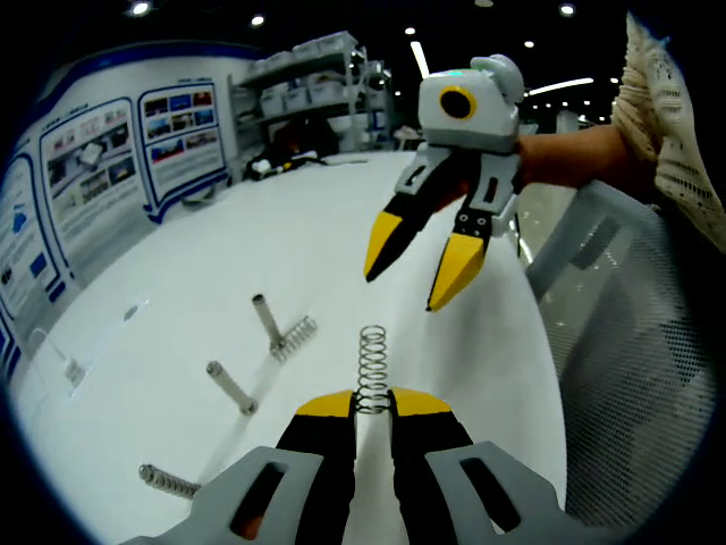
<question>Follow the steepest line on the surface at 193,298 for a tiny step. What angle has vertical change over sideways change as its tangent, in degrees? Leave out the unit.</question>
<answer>0</answer>
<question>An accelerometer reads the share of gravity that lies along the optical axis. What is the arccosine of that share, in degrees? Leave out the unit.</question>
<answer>56</answer>
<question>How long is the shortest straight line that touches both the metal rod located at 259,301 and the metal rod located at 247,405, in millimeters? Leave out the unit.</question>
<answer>60</answer>
